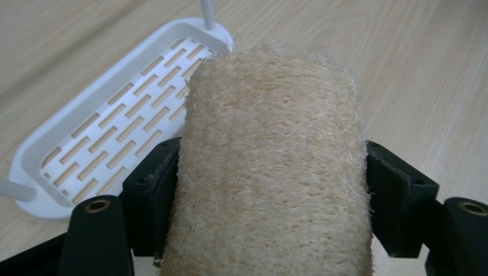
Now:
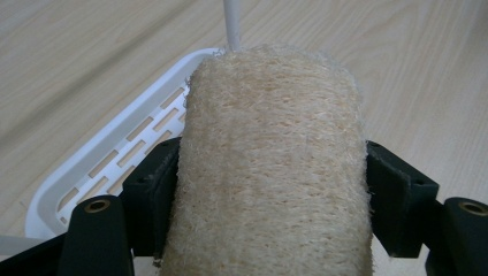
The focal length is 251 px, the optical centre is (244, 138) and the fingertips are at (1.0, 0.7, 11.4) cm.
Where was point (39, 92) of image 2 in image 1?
[24, 63]
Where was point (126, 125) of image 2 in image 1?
[105, 90]
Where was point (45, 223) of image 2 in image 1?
[30, 176]
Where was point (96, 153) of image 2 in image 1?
[77, 114]
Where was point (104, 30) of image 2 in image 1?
[87, 5]
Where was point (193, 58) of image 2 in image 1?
[172, 26]
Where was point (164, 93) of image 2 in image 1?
[144, 61]
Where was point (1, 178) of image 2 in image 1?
out of view
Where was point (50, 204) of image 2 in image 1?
[33, 161]
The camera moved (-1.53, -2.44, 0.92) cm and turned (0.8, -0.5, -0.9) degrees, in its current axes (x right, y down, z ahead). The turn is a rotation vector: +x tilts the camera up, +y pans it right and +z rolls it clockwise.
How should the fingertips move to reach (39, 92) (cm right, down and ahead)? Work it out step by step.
In image 1: (24, 63)
Lens distortion: small
Without the rotation = (24, 63) rotated by (-0.8, 0.5, 0.9) degrees = (30, 64)
Disparity in y = 64 - 92 = -28 px
Pixels from centre = 64 - 138 = -74 px
Depth = (focal length × move down - pixels from centre × move ahead) / disparity = (251 × (-2.44) - (-74) × 0.92) / (-28) = (-612.44 - (-68.08)) / (-28) = -544.36 / (-28) = 19.4 cm
Right of the camera ≈ -16.0 cm
Down from the camera ≈ -3.6 cm
From the fingertips = (right, down, depth) - fingertips = (-16.0, -3.6, 19.4) - (1.0, 0.7, 11.4) = (-17.0, -4.3, 8.0) cm
Between the fingers? no
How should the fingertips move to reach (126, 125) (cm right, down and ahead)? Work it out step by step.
In image 1: (105, 90)
Lens distortion: small
Without the rotation = (105, 90) rotated by (-0.8, 0.5, 0.9) degrees = (109, 92)
Disparity in y = 92 - 125 = -33 px
Pixels from centre = 92 - 138 = -46 px
Depth = (focal length × move down - pixels from centre × move ahead) / disparity = (251 × (-2.44) - (-46) × 0.92) / (-33) = (-612.44 - (-42.32)) / (-33) = -570.12 / (-33) = 17.3 cm
Right of the camera = (x - centre x) × depth / focal length = (126 - 244) × 17.3 / 251 = -8.1 cm
Down from the camera = (y - centre y) × depth / focal length = (125 - 138) × 17.3 / 251 = -0.9 cm
From the fingertips = (right, down, depth) - fingertips = (-8.1, -0.9, 17.3) - (1.0, 0.7, 11.4) = (-9.1, -1.6, 5.9) cm
Between the fingers? no
